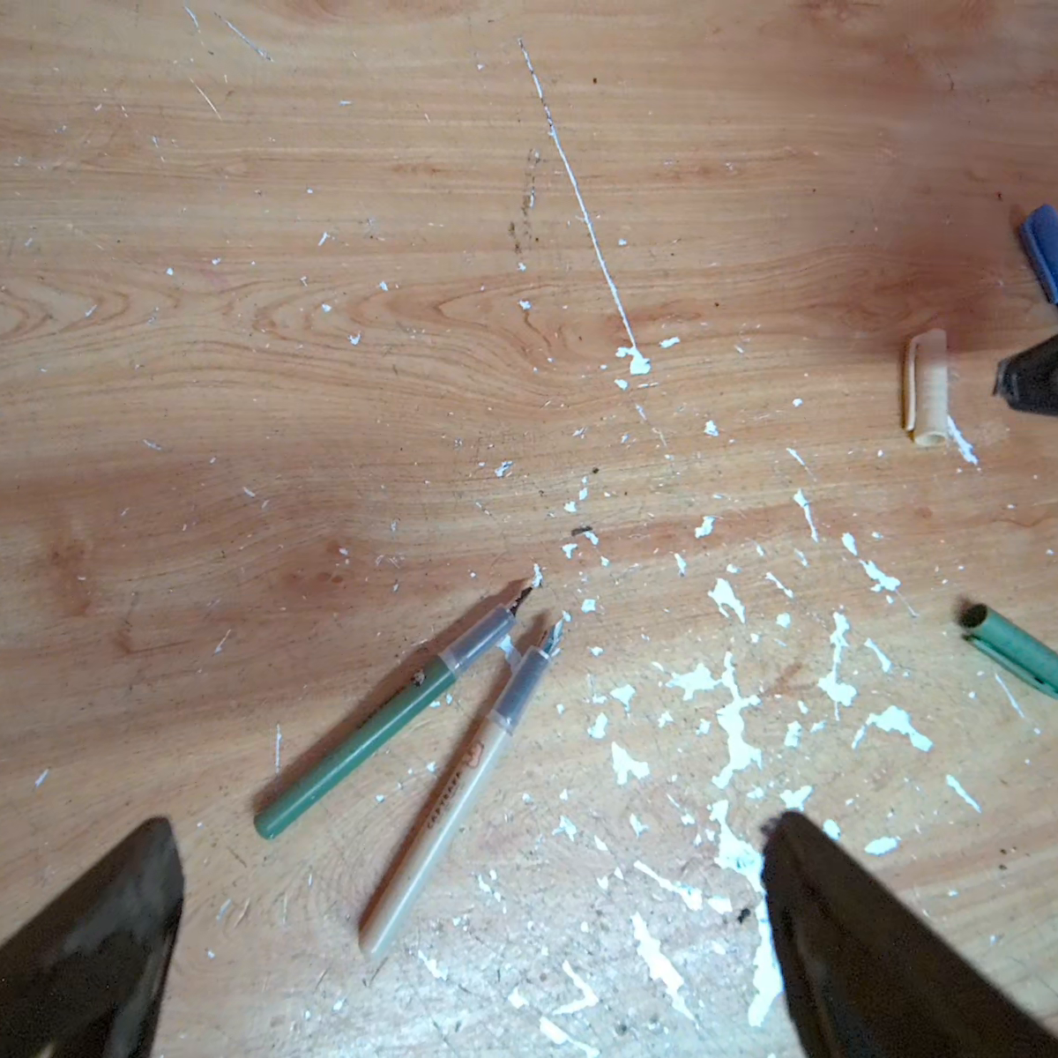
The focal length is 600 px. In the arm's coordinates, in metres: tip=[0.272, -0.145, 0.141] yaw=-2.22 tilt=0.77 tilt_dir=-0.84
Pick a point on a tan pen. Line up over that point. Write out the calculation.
Tan pen: pixel (457, 787)
Where the gripper would land: (394, 764)
Error right in the picture: about 0.023 m
Error up in the picture: about -0.007 m
Picture right, in the arm's axes = (cos(yaw), sin(yaw)) = (cos(-2.22), sin(-2.22)) = (-0.605, -0.797)
Picture up, in the arm's axes = (-sin(yaw), cos(yaw)) = (0.797, -0.605)
Move = error right * picture right + error up * picture up = 0.023 * (-0.605, -0.797) + (-0.007) * (0.797, -0.605) = (-0.019, -0.014) m
Target = tip + move = (0.272, -0.145) + (-0.019, -0.014) = (0.253, -0.159) m
Distance to move = sqrt((-0.019)^2 + (-0.014)^2) = 0.024 m
Lined up to begin with (within 0.02 m)? 0.024 >= 0.02, so no
